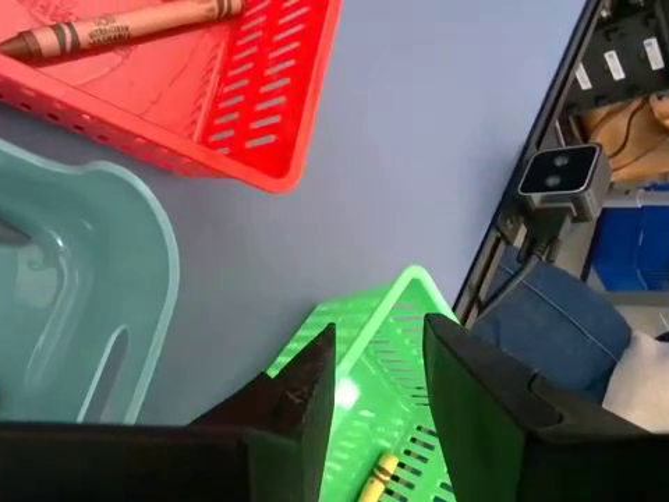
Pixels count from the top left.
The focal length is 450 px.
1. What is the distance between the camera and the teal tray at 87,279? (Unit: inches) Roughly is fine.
6 inches
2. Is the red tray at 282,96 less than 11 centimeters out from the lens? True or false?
False
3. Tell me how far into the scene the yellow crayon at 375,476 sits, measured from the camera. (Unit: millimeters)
213 millimeters
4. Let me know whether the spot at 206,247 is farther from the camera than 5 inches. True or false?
True
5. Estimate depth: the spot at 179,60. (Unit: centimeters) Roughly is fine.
17 centimeters
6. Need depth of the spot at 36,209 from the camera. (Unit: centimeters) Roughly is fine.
13 centimeters
